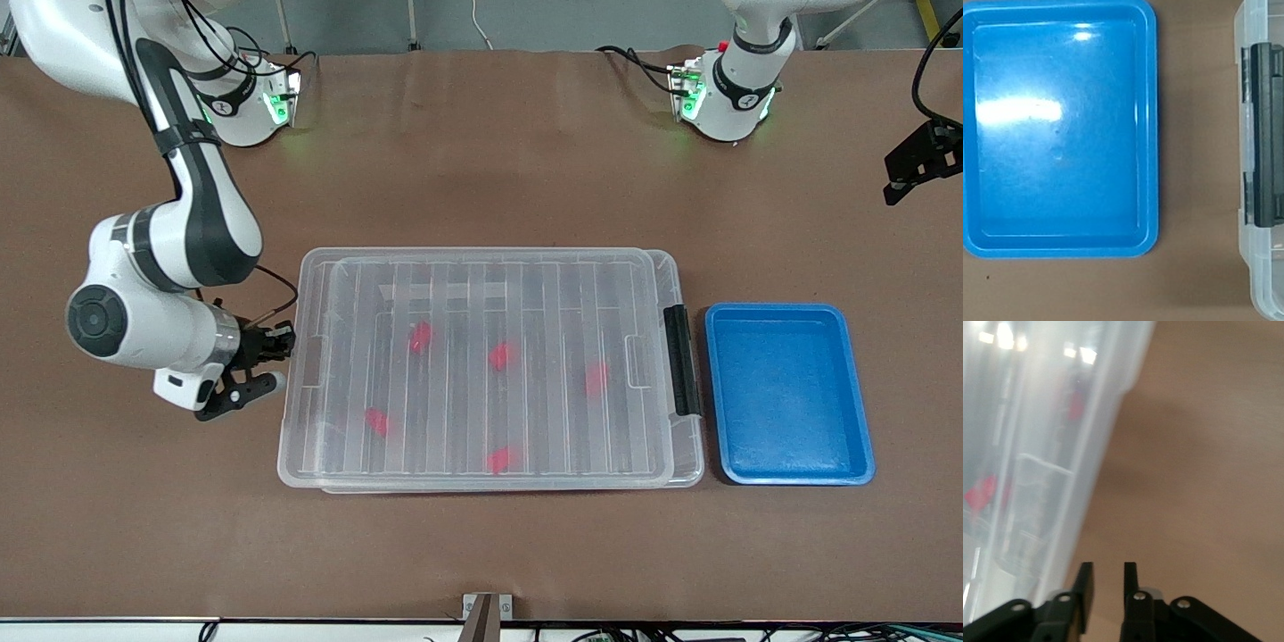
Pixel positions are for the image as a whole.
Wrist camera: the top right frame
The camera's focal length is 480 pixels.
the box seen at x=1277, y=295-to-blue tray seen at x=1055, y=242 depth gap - 135 millimetres
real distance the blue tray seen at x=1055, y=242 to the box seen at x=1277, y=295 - 290 millimetres
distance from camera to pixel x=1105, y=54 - 649 millimetres
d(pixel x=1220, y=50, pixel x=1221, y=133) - 108 millimetres
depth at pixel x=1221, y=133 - 658 millimetres
